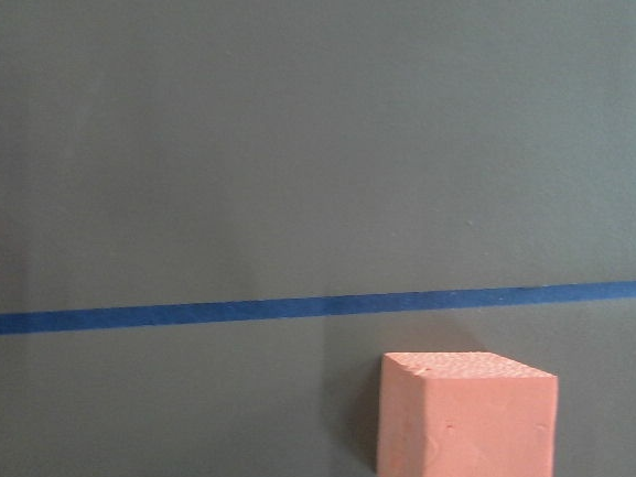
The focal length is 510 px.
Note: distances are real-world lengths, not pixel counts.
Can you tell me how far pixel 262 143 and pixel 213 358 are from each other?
4.30 inches

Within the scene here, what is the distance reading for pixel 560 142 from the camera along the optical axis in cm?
28.3

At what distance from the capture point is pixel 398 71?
272 millimetres

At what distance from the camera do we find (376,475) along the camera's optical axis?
0.849 ft

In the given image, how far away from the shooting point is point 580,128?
28.5 cm

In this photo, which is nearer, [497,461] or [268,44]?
[497,461]

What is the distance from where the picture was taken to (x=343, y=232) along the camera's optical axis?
0.262 metres

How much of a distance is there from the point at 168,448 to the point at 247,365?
0.176ft

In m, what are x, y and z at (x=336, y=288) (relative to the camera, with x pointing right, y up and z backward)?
(0.010, -0.025, -0.260)

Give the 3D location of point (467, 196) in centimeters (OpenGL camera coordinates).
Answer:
(8.0, 2.2, -27.3)

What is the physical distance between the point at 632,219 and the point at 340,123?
17.4 centimetres

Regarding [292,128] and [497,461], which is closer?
[497,461]

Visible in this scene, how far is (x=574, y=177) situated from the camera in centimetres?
28.3

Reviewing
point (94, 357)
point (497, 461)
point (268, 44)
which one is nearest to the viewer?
point (497, 461)

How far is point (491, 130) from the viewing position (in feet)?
0.909

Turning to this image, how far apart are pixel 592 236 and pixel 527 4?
0.135 meters

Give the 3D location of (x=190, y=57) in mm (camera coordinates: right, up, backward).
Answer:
(-64, 90, -256)

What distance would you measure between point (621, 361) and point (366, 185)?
174mm

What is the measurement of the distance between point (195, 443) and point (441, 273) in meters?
0.149

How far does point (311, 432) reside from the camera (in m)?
0.254

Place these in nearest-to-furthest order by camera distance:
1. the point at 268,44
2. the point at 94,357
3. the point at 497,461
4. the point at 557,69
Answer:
the point at 497,461
the point at 94,357
the point at 268,44
the point at 557,69

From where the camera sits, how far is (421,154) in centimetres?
27.1

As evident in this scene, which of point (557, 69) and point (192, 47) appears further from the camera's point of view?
point (557, 69)
